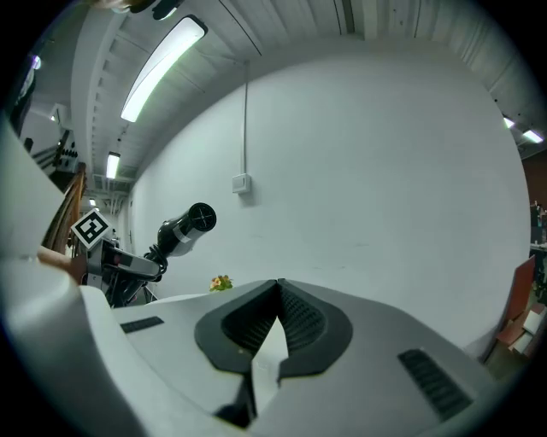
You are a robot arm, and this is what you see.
(1) Range to the spot at pixel column 205, row 145?
Solution: 79.8 cm
(2) Which is the more distant of the spot at pixel column 302, row 261 and the spot at pixel column 163, row 158?
Solution: The spot at pixel column 163, row 158
(3) quick q: the spot at pixel column 216, row 115 under 35 cm from the cam? Return a boolean.
Solution: False
(4) Tell me the distance from the camera to the spot at pixel column 222, row 135.
Solution: 72.5 cm
(5) Depth-wise, how much farther is the spot at pixel column 162, row 171 than the spot at pixel column 181, row 187?
Solution: 23.3 cm
